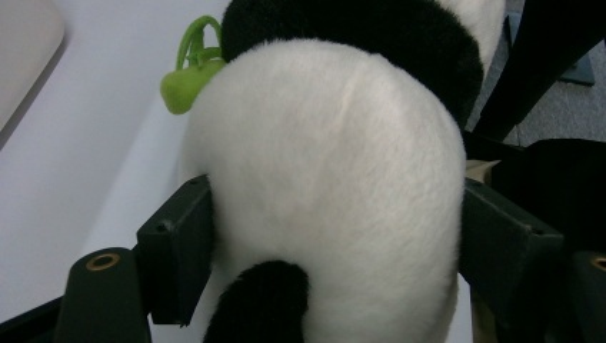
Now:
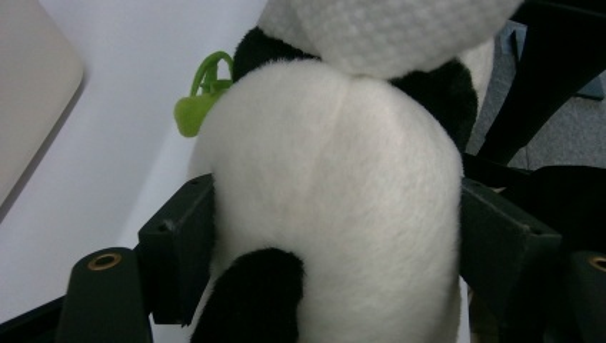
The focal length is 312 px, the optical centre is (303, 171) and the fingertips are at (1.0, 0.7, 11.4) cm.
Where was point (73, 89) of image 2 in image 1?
[55, 44]
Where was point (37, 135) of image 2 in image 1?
[16, 90]
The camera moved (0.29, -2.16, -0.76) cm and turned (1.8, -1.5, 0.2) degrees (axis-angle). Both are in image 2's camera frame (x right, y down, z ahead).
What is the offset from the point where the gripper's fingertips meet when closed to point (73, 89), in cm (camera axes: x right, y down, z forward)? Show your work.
In image 1: (55, 44)
Lens distortion: small
With the camera's turn undone = (55, 44) rotated by (-1.8, 1.5, -0.2) degrees = (70, 58)
Disparity in y = 58 - 89 = -31 px
Pixels from centre = 58 - 171 = -113 px
Depth = (focal length * move down - pixels from centre * move ahead) / disparity = (312 * (-2.16) - (-113) * (-0.76)) / (-31) = (-673.92 - 85.88) / (-31) = -759.8 / (-31) = 24.5 cm
Right of the camera: about -18.3 cm
Down from the camera: about -6.6 cm
From the fingertips = (right, down, depth) - fingertips = (-18.3, -6.6, 24.5) - (1.0, 0.7, 11.4) = (-19.3, -7.3, 13.1) cm
Is that point where the fingertips would close? no
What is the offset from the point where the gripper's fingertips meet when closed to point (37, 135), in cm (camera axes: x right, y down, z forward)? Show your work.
In image 1: (16, 90)
Lens distortion: small
With the camera's turn undone = (16, 90) rotated by (-1.8, 1.5, -0.2) degrees = (33, 103)
Disparity in y = 103 - 135 = -32 px
Pixels from centre = 103 - 171 = -68 px
Depth = (focal length * move down - pixels from centre * move ahead) / disparity = (312 * (-2.16) - (-68) * (-0.76)) / (-32) = (-673.92 - 51.68) / (-32) = -725.6 / (-32) = 22.7 cm
Right of the camera: about -19.6 cm
Down from the camera: about -2.7 cm
From the fingertips = (right, down, depth) - fingertips = (-19.6, -2.7, 22.7) - (1.0, 0.7, 11.4) = (-20.6, -3.4, 11.3) cm
Is that point where the fingertips would close? no
